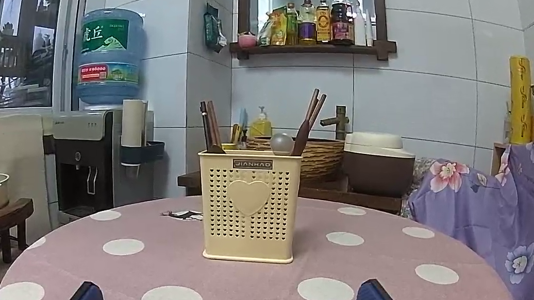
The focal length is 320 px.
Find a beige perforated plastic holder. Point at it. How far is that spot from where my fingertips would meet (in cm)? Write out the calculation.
Where the fingertips would meet: pixel (232, 280), depth ≈ 12.9 cm
Beige perforated plastic holder: pixel (250, 189), depth ≈ 43.8 cm
Forward = object depth - fingertip depth = 43.8 - 12.9 = 30.9 cm
Right of the fingertips ≈ 2.7 cm
Down from the fingertips ≈ -4.1 cm
Straight-line distance = sqrt(forward^2 + right^2 + down^2) = sqrt(30.9^2 + 2.7^2 + (-4.1)^2) = 31.3 cm
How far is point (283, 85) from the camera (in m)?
1.436
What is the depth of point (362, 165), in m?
0.900
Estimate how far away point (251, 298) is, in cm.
36.0
